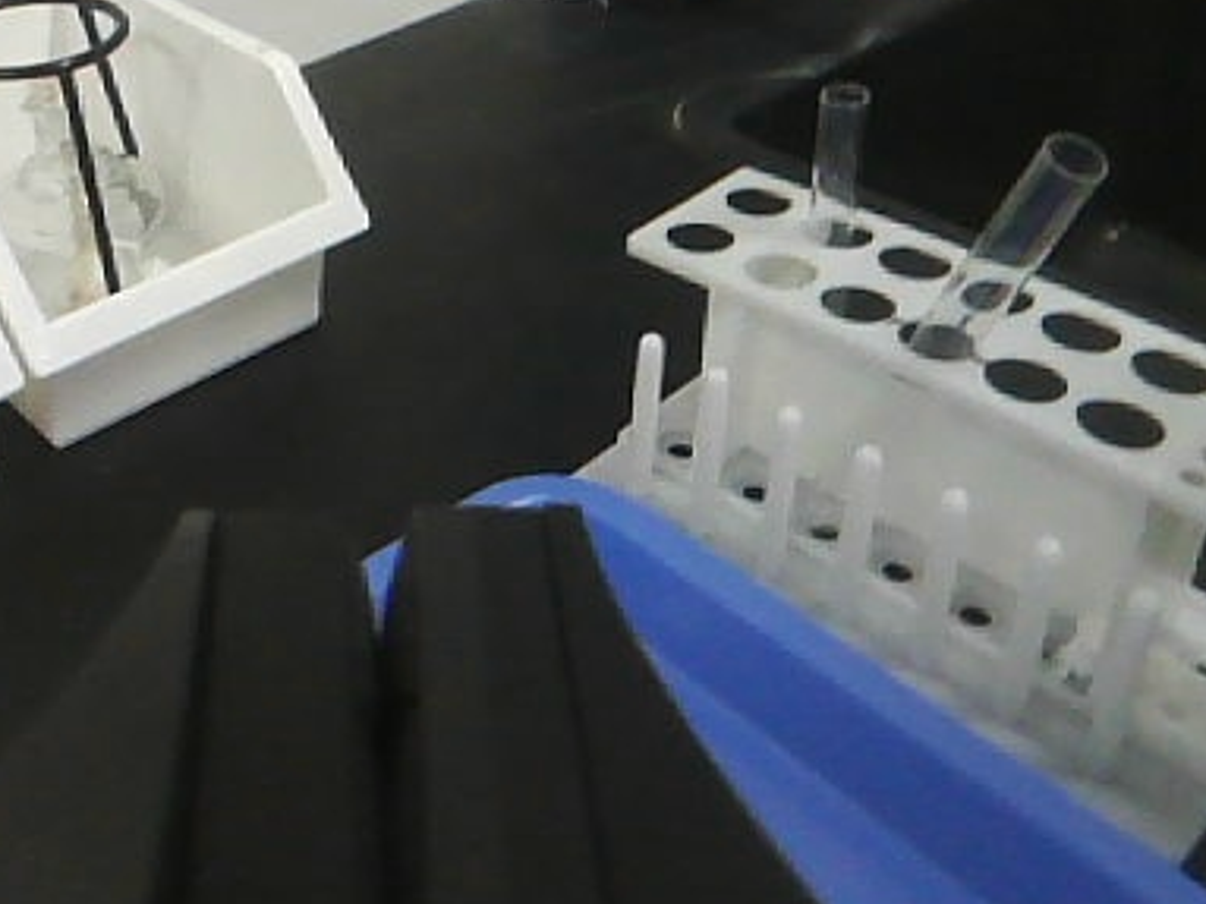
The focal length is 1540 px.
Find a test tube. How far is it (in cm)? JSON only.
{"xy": [1065, 165], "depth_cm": 42.4}
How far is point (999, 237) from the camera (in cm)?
44.2
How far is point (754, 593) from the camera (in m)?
0.47
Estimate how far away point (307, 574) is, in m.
0.12
